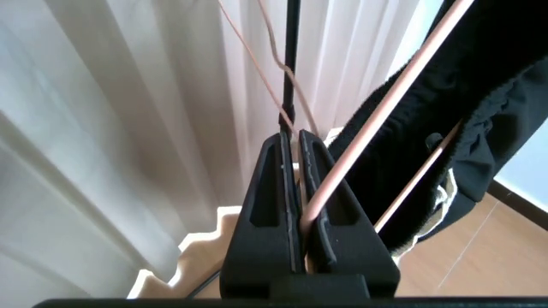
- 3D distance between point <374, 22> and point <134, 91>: 98.3 cm.
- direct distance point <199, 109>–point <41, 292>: 75.4 cm.
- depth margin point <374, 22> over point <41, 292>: 28.1 cm.
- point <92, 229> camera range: 86.4 cm.
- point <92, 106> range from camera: 64.7 cm.
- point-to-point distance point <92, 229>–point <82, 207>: 14.4 cm.
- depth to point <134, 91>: 65.5 cm.
